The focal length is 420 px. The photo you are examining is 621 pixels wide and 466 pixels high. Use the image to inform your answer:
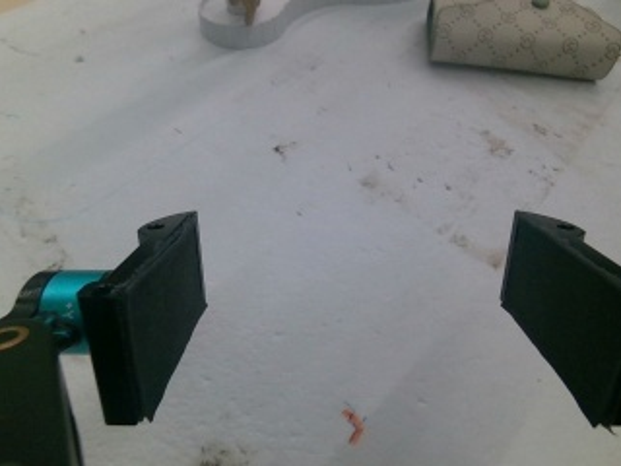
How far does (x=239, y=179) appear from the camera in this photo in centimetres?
21.1

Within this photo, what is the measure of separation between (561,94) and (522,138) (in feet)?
0.178

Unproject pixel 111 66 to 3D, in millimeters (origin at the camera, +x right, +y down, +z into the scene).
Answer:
(-125, -105, 266)

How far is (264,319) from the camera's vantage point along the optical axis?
0.550ft

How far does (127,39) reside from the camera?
0.930 ft

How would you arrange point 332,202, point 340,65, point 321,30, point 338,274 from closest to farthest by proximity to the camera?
point 338,274, point 332,202, point 340,65, point 321,30

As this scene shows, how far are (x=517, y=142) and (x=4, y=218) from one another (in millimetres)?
261

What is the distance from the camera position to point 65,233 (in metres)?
0.191

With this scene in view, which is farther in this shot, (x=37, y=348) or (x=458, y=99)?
(x=458, y=99)

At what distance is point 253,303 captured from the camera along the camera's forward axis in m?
0.172

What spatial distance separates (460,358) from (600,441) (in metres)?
0.052

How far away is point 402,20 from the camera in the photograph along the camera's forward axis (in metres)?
0.304

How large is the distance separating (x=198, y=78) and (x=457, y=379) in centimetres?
22.0

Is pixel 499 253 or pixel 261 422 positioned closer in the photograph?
pixel 261 422

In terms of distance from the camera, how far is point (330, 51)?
27.8cm

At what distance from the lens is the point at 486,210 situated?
200 mm

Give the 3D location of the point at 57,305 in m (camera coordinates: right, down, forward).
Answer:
(-0.047, 0.013, 0.078)

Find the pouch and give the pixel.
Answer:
(524,37)
